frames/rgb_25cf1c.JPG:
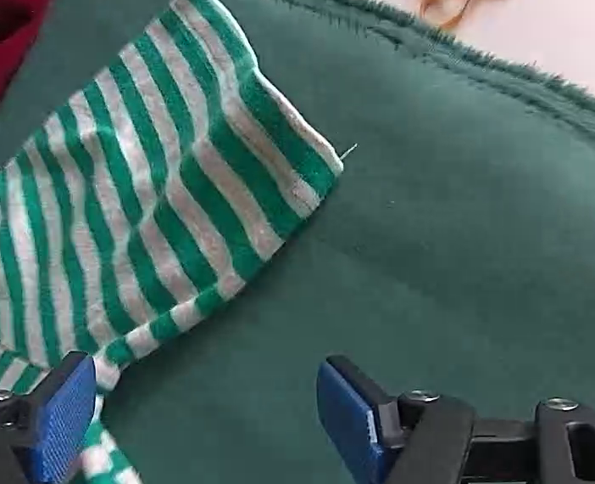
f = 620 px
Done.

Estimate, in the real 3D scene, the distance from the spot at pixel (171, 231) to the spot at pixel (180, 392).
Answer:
61 mm
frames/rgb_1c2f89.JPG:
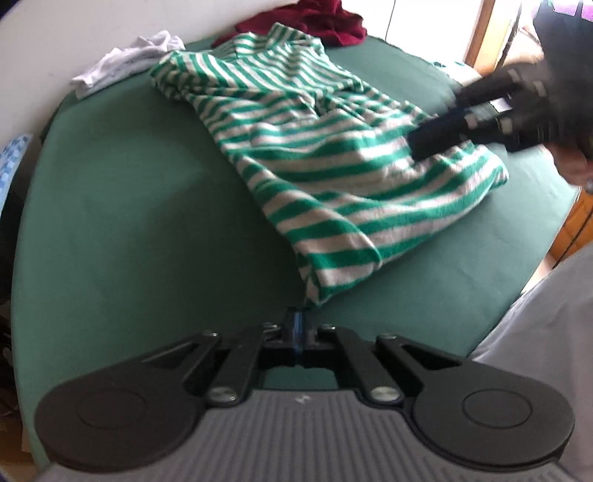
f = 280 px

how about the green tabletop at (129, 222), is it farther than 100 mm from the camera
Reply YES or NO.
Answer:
YES
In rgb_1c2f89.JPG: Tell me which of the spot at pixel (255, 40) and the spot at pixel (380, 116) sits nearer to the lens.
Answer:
The spot at pixel (380, 116)
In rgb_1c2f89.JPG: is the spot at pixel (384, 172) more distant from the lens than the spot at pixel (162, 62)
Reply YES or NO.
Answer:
NO
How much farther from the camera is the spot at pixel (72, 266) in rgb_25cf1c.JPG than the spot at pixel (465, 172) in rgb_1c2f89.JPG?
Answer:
50 mm
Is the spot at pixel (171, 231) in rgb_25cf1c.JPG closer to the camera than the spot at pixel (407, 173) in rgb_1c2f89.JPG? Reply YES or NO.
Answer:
NO
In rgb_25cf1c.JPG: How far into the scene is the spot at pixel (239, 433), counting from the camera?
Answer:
205 mm
